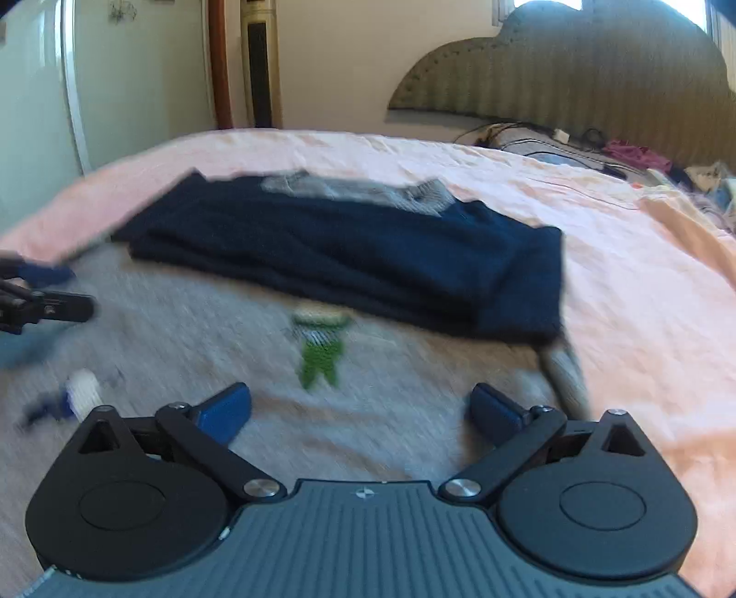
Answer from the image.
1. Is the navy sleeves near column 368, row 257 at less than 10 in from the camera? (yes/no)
Yes
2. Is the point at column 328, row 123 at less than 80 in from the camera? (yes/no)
Yes
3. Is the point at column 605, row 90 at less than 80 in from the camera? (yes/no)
Yes
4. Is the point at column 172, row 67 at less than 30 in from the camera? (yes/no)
No
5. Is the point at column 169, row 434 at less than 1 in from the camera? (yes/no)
No
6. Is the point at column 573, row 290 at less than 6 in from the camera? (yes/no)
No
